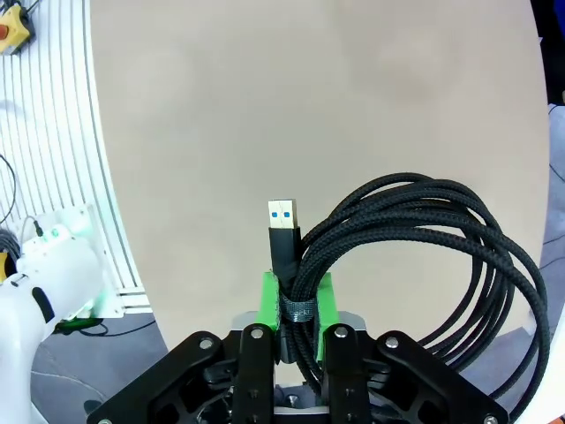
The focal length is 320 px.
Question: Say the depth of the USB plug located at (282, 216). (Unit: m) Just the number.
Answer: 0.131

Question: Pixel (52, 272) farther than pixel (194, 95) by? (Unit: m) Just the number.
Answer: 0.107

Question: Depth-wise, which is further back, pixel (186, 221) or pixel (365, 338)?
Answer: pixel (186, 221)

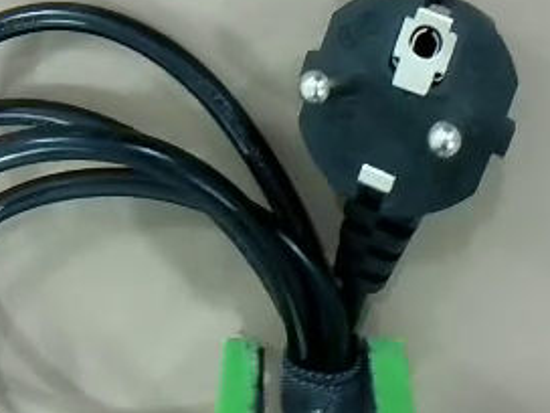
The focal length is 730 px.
Question: Say the depth of the round plug located at (415, 86). (Unit: m) Just the number.
Answer: 0.108

Question: Depth-wise, which is further back, pixel (280, 23) or pixel (445, 158)?
Answer: pixel (280, 23)

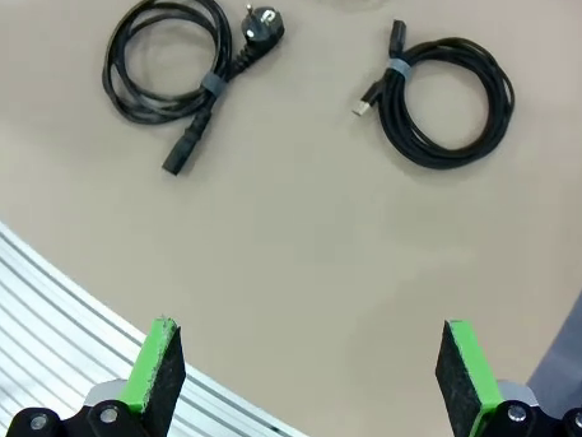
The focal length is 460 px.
Question: Say the depth of pixel (404, 255). (Unit: m) Just the number.
Answer: 0.401

Question: Depth-wise, which is further back, pixel (31, 43) or pixel (23, 363)?
Answer: pixel (23, 363)

